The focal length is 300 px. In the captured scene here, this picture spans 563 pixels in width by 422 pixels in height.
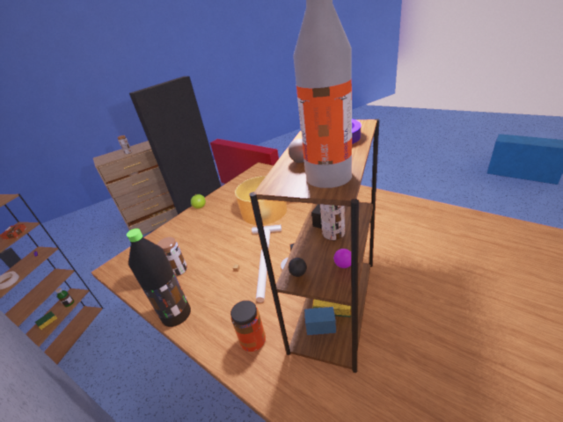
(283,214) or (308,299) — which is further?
(283,214)

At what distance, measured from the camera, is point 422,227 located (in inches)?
41.91

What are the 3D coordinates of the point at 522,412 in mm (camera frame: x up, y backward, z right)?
(-391, -586, 468)

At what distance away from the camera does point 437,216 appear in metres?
1.100

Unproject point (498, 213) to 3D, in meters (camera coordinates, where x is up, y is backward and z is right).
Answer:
(-0.017, -2.401, 1.720)

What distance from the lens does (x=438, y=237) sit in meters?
1.011

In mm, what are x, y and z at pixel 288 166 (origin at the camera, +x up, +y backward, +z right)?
(81, -553, 12)

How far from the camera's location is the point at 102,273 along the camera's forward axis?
1094 millimetres

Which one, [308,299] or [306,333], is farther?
[308,299]

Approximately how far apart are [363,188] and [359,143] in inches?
29.94

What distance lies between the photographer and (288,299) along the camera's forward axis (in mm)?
887

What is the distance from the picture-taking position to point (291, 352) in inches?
29.25

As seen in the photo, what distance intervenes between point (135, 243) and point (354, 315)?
20.62 inches

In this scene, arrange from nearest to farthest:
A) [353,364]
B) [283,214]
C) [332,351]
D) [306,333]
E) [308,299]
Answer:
[353,364] < [332,351] < [306,333] < [308,299] < [283,214]

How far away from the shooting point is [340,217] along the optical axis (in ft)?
2.219

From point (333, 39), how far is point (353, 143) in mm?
255

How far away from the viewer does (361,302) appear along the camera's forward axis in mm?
830

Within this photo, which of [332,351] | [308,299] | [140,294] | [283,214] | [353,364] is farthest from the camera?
[283,214]

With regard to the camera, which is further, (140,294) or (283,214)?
(283,214)

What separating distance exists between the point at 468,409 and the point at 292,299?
1.517 ft

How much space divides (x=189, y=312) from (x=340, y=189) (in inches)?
25.52

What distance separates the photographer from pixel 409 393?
2.102ft

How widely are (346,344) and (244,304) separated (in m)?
0.265
